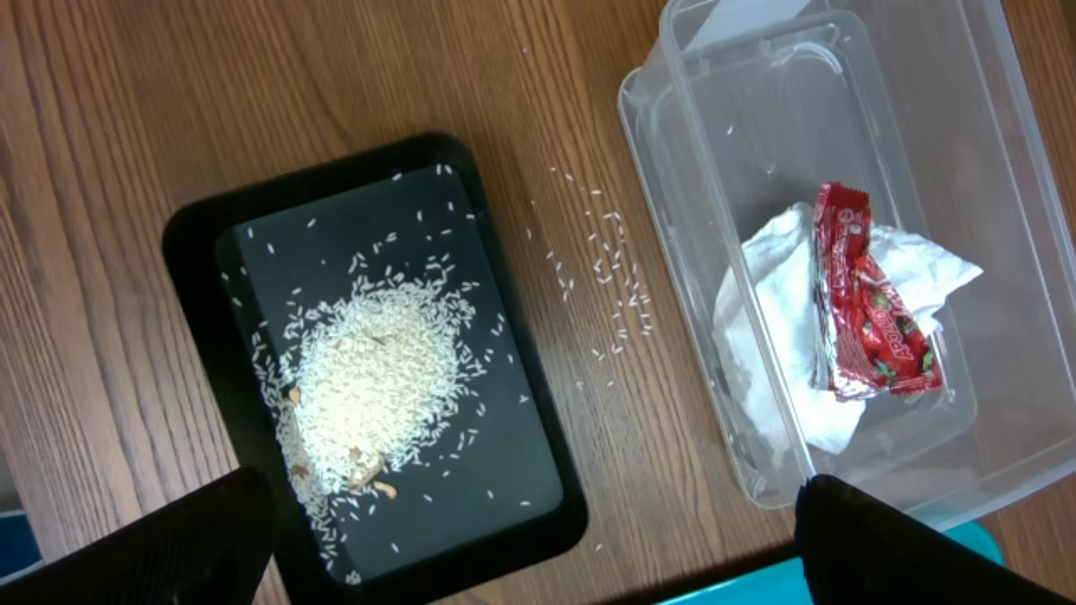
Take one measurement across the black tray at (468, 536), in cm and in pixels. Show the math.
True span ≈ 19.2 cm
Edge pixels: (228, 429), (527, 331)
Apparent span = sqrt((527 - 228)^2 + (429 - 331)^2) = 315 px
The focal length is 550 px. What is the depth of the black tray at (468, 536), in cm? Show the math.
Distance = focal length * true span / apparent span = 550 * 19.2 / 315 = 33.5 cm
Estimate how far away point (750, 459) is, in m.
0.39
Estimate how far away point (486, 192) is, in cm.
36.6
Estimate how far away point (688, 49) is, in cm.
34.8
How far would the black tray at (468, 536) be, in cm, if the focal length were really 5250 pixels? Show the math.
Distance = focal length * true span / apparent span = 5250 * 19.2 / 315 = 320.0 cm
